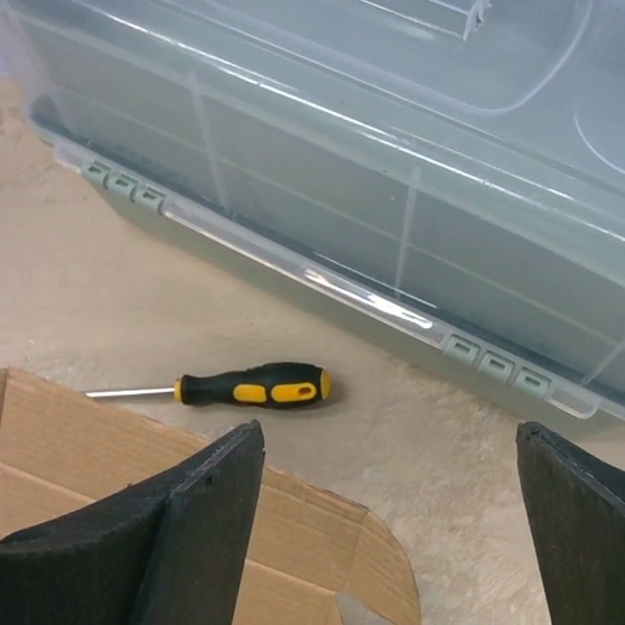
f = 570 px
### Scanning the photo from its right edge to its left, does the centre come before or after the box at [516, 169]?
After

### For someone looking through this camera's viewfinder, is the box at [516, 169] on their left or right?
Right

